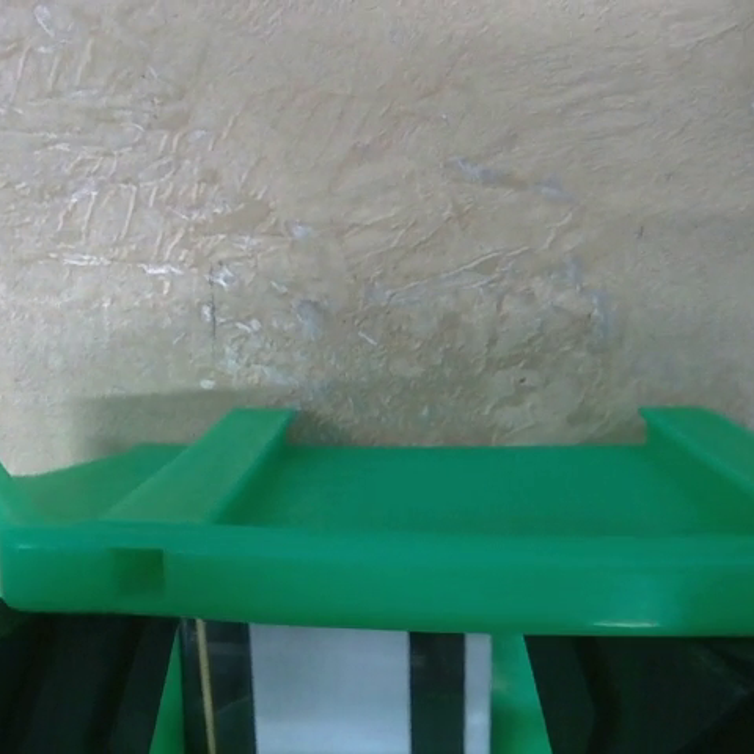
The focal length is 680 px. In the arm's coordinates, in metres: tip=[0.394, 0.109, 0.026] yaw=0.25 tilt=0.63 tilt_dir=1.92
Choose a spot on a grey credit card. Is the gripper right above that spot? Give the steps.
Grey credit card: at (292, 690)
Where the gripper would land: (351, 529)
Error right in the image ≈ -0.013 m
Error up in the image ≈ -0.035 m
Image right, in the arm's axes = (cos(yaw), sin(yaw)) = (cos(0.25), sin(0.25)) = (0.969, 0.247)
Image up, in the arm's axes = (-sin(yaw), cos(yaw)) = (-0.247, 0.969)
Move = error right · image right + error up · image up = -0.013 · (0.969, 0.247) + (-0.035) · (-0.247, 0.969) = (-0.004, -0.037) m
New position = tip + move = (0.394, 0.109) + (-0.004, -0.037) = (0.390, 0.072) m
Length of the move = √((-0.004)² + (-0.037)²) = 0.037 m
Lined up (within 0.02 m)? 0.037 ≥ 0.02, so no
